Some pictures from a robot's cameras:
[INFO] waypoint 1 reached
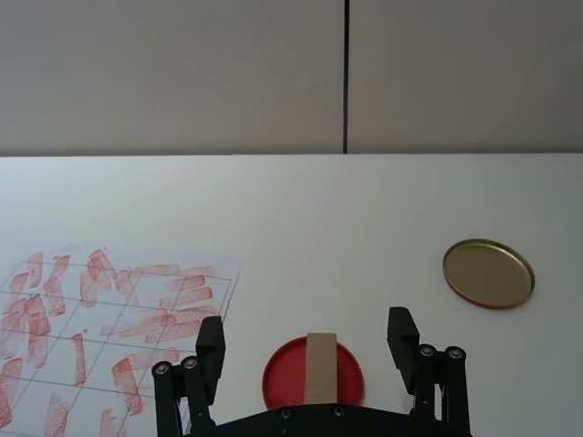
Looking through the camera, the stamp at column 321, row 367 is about 21.8 centimetres away.
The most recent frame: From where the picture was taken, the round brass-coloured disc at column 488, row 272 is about 30.5 centimetres away.
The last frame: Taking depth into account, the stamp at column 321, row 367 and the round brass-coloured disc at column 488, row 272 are 16.7 centimetres apart.
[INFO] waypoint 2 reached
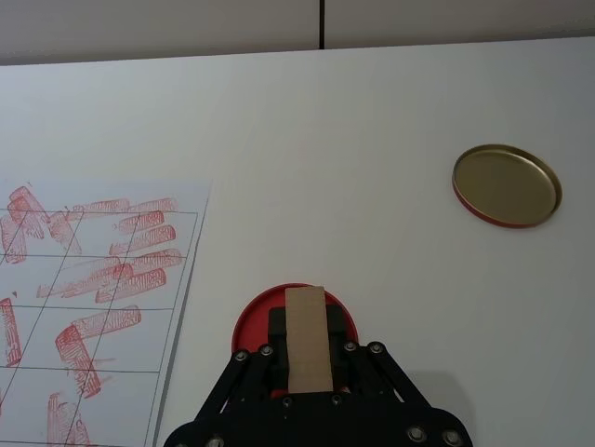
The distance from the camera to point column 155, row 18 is 30.9 centimetres.
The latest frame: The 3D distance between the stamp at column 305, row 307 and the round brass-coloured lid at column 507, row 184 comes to 17.3 centimetres.
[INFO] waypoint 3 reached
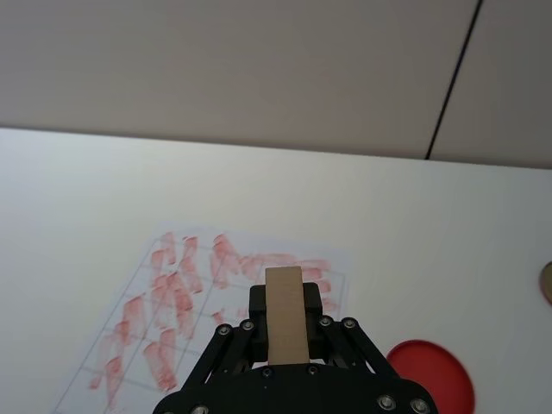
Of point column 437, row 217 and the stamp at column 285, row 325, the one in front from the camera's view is the stamp at column 285, row 325.
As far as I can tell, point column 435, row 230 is 34.4 centimetres from the camera.
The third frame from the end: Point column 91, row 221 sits 37.8 centimetres from the camera.
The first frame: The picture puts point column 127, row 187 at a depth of 41.1 centimetres.
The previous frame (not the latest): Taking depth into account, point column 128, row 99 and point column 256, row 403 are 27.4 centimetres apart.
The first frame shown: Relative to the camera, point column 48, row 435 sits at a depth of 24.0 centimetres.
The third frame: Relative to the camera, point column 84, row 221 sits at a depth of 37.4 centimetres.
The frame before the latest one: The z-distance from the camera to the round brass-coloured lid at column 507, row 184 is 24.2 centimetres.
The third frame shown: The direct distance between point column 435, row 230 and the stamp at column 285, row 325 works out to 25.4 centimetres.
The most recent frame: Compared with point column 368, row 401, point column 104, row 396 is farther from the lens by 14.9 centimetres.
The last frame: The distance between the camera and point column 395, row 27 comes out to 31.4 centimetres.
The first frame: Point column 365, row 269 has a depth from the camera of 31.8 centimetres.
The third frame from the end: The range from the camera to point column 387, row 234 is 34.4 centimetres.
